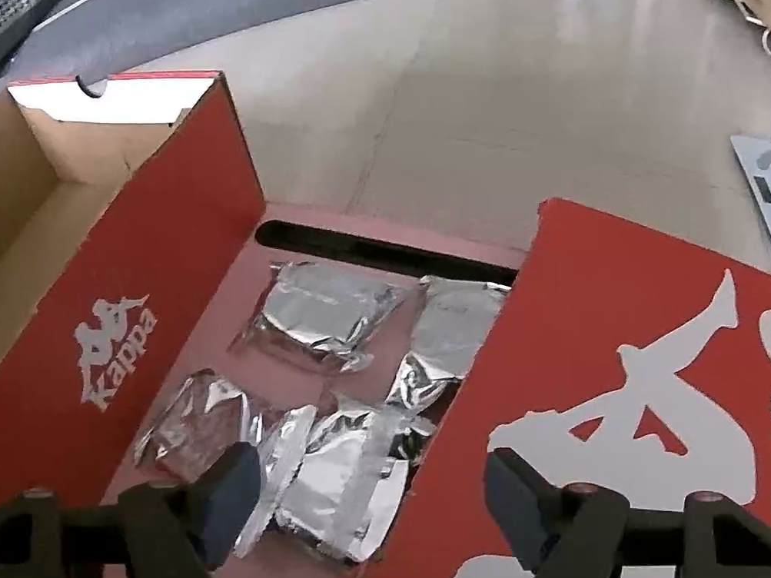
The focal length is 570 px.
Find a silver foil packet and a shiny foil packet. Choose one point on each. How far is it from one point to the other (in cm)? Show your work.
Silver foil packet: at (456, 320), depth ≈ 30.3 cm
Shiny foil packet: at (319, 310), depth ≈ 31.4 cm
Difference across the image ≈ 7.4 cm
Depth difference = 31.4 − 30.3 = 1.1 cm
Distance = √(difference across the image² + depth difference²) = √(7.4² + 1.1²) = 7.5 cm
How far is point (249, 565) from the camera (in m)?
0.263
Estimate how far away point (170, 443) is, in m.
0.278
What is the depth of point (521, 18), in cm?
106.1
